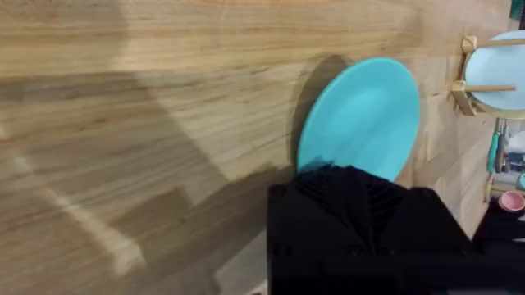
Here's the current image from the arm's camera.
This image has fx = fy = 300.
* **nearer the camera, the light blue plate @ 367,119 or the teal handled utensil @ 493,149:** The light blue plate.
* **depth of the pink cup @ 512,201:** 87 centimetres.
